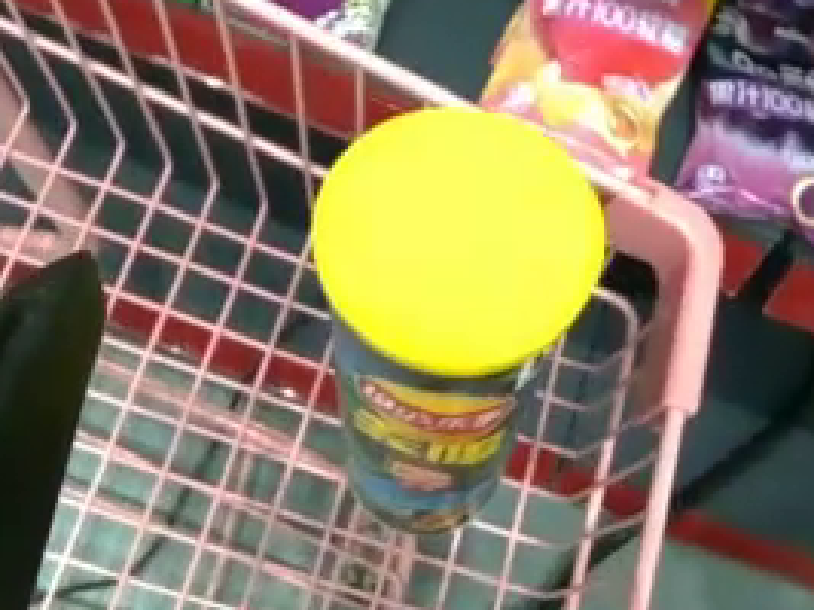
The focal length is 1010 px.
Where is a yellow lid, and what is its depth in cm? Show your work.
Position in the image: (458, 215)
Endpoints: (357, 139), (555, 337)
Apparent span = √((555 - 357)² + (337 - 139)²) = 280 px
True span ≈ 6.8 cm
Distance from the camera = focal length · true span / apparent span = 1010 · 6.8 / 280 = 24.5 cm
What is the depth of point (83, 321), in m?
0.124
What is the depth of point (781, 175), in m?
0.605
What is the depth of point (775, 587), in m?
1.110
